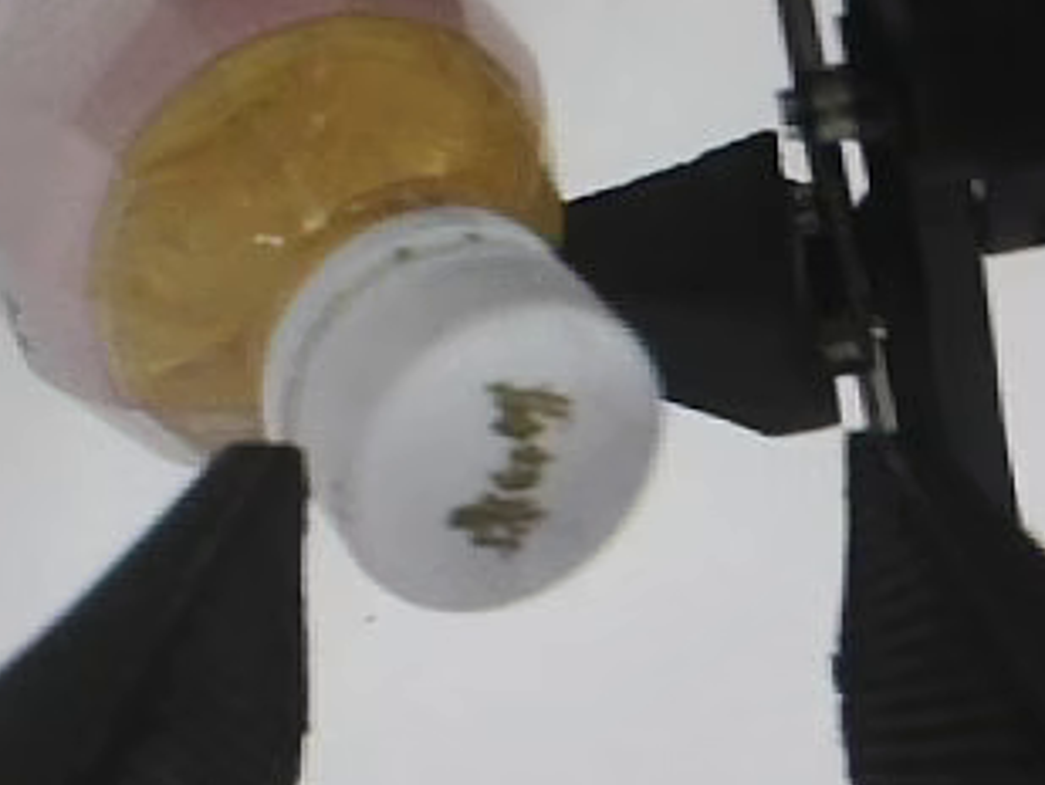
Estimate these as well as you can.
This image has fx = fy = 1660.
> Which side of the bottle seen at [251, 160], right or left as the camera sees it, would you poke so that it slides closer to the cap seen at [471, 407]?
Left.
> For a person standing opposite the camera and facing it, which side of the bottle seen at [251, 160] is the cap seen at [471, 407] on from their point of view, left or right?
Left.
